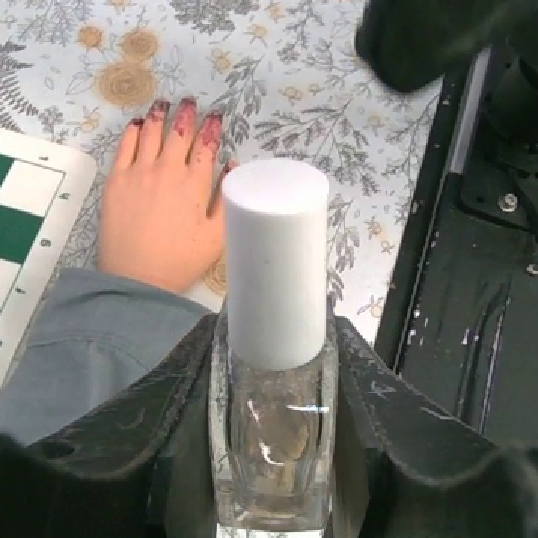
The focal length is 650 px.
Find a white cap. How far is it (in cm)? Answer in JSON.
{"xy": [275, 189], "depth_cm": 9.1}
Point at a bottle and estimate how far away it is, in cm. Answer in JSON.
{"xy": [275, 359], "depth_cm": 10.2}
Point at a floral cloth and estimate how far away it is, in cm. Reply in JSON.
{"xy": [17, 2], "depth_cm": 51.8}
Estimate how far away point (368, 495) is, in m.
0.065
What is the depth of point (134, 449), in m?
0.075
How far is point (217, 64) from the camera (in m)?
0.518
